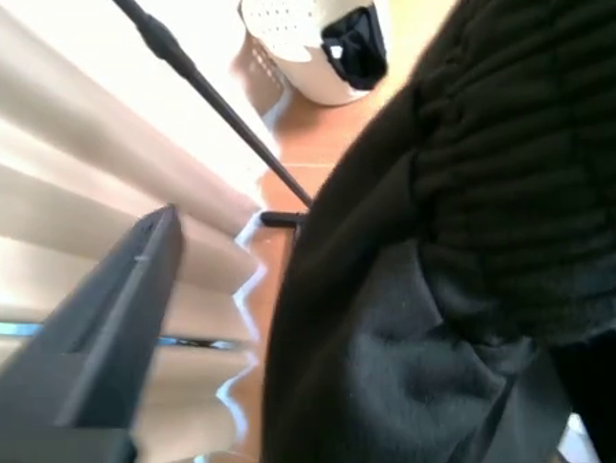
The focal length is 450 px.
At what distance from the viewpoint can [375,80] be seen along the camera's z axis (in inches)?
45.37

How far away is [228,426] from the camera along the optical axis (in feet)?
4.048

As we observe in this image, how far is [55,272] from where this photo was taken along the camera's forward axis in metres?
0.718

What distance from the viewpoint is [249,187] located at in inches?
51.04

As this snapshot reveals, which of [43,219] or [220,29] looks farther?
[220,29]

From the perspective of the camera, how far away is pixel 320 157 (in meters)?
1.398

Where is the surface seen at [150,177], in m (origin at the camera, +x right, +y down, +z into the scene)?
(-0.338, -0.115, 0.965)

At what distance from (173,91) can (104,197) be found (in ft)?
1.129

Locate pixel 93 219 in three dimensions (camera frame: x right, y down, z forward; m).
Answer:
(-0.371, -0.021, 0.780)

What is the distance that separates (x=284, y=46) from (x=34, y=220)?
0.728 m

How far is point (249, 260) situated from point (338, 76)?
57.8cm

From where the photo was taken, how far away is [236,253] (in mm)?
1263

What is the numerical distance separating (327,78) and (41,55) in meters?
0.772

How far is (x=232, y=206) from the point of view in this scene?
49.56 inches

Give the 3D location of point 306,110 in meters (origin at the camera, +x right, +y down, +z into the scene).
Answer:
(-0.004, -0.390, 1.455)

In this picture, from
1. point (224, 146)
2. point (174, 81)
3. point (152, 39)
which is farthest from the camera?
point (224, 146)

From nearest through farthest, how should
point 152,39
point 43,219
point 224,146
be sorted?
point 152,39 → point 43,219 → point 224,146

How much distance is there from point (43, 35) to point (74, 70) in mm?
66

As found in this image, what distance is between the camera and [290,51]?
1.155 metres

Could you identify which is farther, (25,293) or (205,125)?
(205,125)

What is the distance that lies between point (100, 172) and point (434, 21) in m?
1.092

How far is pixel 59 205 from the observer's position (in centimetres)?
70.9
